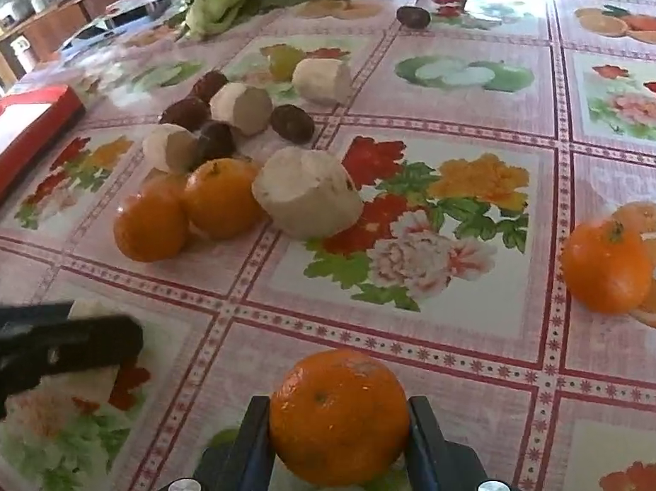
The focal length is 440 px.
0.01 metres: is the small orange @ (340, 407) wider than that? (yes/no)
Yes
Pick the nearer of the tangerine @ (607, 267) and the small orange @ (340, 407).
The small orange
